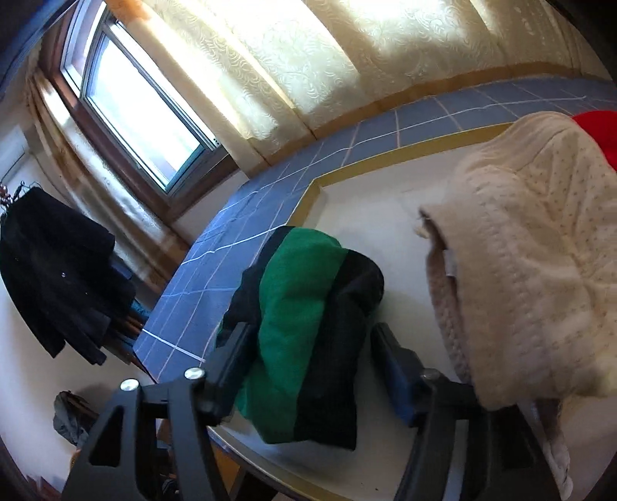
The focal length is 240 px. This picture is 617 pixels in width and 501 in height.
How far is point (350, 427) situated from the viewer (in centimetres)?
8.3

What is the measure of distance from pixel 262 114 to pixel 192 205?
628 millimetres

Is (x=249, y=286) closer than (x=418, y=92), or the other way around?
(x=249, y=286)

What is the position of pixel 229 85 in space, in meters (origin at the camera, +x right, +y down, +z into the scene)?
(-0.197, -0.433, 0.425)

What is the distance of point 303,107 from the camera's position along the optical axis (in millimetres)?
457

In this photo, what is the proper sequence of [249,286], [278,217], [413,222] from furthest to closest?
[278,217], [413,222], [249,286]

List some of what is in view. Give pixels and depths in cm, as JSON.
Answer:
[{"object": "yellow-rimmed tray", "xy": [386, 162], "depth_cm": 21.5}]

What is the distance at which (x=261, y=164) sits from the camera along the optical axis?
25.10 inches

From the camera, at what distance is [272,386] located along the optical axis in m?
0.088

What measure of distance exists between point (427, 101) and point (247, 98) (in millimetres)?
406

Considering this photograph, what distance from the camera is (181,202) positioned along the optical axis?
96.8 centimetres

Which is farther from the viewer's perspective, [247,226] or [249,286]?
[247,226]

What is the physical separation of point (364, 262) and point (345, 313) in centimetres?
3.4

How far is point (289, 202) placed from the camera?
1.113 feet

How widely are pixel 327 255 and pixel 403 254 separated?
0.060 m

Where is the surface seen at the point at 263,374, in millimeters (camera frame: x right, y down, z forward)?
(-20, 47, 93)

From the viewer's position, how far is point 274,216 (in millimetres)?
340

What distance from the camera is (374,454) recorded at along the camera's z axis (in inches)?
3.10
